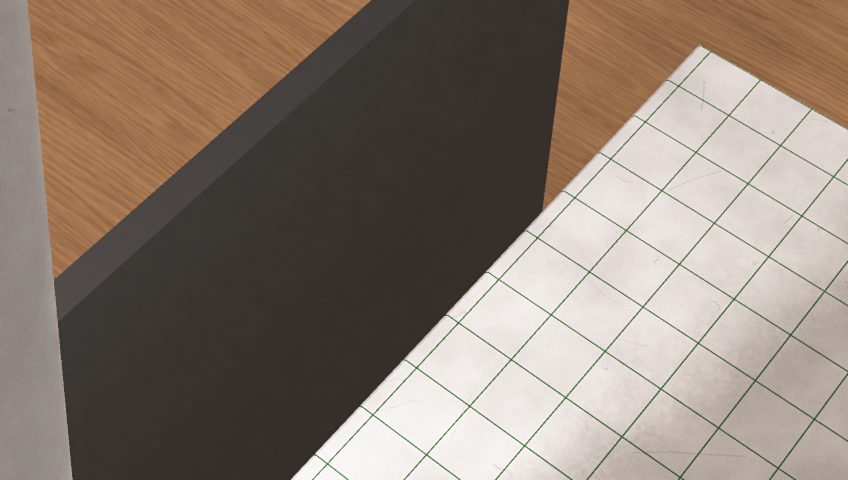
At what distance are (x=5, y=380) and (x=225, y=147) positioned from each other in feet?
1.768

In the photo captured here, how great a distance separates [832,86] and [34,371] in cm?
203.2

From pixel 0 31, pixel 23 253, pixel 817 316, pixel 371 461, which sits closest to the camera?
pixel 0 31

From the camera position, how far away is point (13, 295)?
24.0 cm

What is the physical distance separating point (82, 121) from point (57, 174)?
99 millimetres

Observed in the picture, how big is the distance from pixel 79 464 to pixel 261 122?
0.223 meters

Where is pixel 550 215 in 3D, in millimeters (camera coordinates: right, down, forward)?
(78, -15, 884)

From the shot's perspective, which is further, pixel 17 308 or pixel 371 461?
pixel 371 461

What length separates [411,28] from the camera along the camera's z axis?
0.861 m

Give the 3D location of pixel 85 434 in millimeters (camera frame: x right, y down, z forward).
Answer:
(-190, 109, 810)

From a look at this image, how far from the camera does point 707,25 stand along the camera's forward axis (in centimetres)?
222.5

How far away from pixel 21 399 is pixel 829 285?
0.673 metres

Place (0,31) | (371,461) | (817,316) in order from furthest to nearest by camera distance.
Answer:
(817,316)
(371,461)
(0,31)

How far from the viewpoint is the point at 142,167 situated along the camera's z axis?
2068 millimetres

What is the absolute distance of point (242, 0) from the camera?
7.381 ft

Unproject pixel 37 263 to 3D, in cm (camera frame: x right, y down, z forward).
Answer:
(-6.6, 0.4, 24.6)

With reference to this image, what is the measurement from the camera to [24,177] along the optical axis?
22.5 centimetres

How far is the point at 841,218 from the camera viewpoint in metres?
0.884

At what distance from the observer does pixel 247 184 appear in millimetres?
803

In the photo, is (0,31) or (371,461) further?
(371,461)

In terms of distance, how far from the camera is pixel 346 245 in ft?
3.147

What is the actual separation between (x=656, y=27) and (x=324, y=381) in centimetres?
131.1
